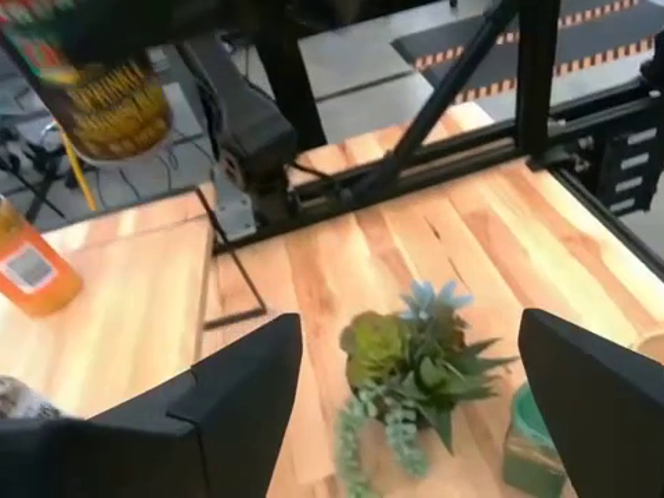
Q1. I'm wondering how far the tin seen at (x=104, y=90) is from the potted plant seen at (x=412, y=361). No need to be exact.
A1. approx. 10 inches

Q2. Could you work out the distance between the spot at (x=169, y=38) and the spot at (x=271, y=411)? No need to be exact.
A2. approx. 7 inches

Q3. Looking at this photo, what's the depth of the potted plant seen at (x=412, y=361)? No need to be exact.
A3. approx. 13 inches

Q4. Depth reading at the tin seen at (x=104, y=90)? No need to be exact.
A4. approx. 8 inches

